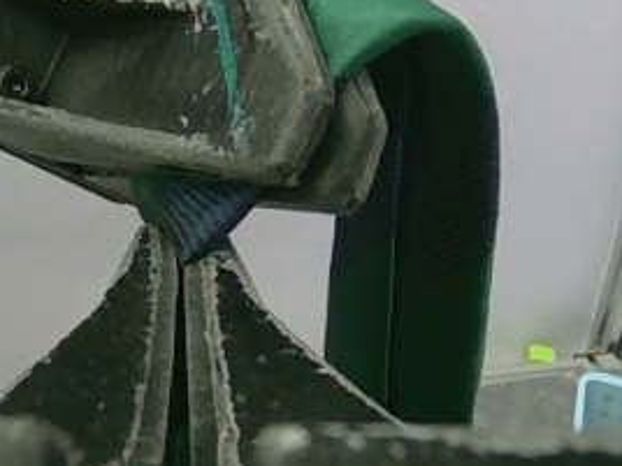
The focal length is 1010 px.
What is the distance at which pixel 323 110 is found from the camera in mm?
120

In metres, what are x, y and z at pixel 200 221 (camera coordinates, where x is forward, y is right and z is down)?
(0.132, -0.015, -0.002)

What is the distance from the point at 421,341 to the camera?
0.167 metres

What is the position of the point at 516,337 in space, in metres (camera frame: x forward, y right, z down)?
(1.019, 0.195, 0.098)

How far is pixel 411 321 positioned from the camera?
0.542 ft

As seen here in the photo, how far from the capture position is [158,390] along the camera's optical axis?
3.41 inches

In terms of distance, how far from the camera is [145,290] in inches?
4.47

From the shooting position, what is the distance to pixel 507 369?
3.179 ft

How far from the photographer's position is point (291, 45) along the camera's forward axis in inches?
4.90

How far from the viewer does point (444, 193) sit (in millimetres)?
156

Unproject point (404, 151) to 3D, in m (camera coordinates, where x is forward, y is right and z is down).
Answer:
(0.152, 0.013, -0.012)

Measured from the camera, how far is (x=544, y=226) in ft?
3.139
